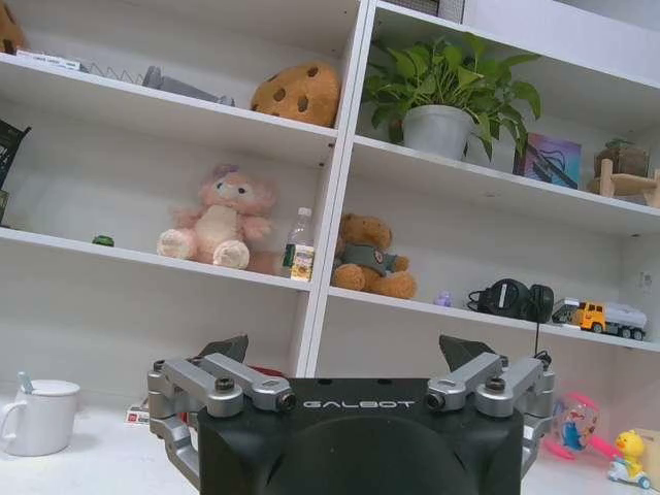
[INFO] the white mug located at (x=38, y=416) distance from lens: 0.620 m.
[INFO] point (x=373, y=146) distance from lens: 0.913 m.
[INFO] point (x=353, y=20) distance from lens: 1.009 m.
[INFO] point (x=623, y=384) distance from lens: 1.191 m.
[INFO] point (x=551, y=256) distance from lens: 1.235 m.
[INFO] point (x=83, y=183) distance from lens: 1.024 m.
